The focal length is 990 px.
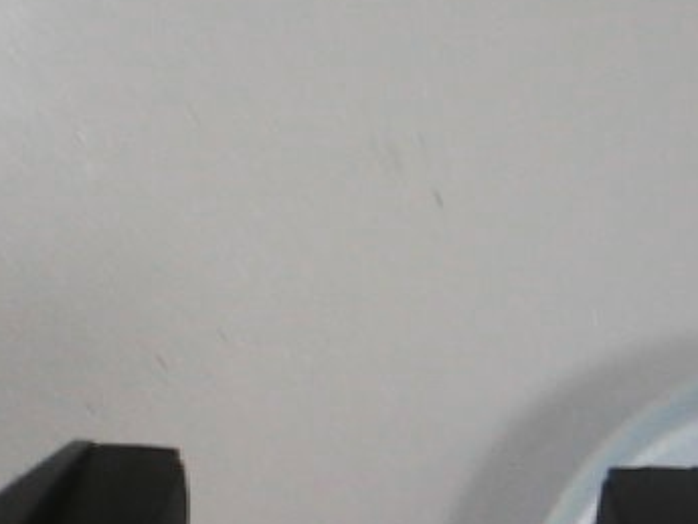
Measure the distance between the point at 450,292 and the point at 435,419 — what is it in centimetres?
3.7

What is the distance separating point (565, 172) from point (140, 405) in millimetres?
138

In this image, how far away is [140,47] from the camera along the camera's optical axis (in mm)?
285

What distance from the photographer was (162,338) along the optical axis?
0.902 ft

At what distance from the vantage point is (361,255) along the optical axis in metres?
0.28

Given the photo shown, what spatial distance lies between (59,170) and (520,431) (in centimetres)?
14.7

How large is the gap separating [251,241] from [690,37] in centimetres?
14.6

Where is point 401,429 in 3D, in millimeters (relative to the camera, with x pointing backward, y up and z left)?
(-277, -47, -15)

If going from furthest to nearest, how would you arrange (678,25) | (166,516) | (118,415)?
(678,25), (118,415), (166,516)

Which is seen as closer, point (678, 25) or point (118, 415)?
point (118, 415)

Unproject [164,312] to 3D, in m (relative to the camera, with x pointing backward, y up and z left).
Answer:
(-0.276, -0.014, 0.050)

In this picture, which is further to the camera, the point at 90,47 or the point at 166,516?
the point at 90,47

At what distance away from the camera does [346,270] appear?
28.1 centimetres

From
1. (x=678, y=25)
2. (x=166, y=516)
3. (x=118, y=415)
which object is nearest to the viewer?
(x=166, y=516)

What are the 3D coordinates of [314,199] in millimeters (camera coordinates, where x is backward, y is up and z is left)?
(-283, 18, 10)

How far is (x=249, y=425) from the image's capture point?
0.898ft

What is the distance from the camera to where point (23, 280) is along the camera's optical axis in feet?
0.90

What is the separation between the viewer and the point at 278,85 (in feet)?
0.94

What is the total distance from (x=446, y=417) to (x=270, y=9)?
127mm

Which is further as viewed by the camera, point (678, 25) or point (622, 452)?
point (678, 25)

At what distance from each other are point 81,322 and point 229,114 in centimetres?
7.1

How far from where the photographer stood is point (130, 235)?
10.95 inches

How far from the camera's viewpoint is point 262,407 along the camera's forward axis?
0.901 ft
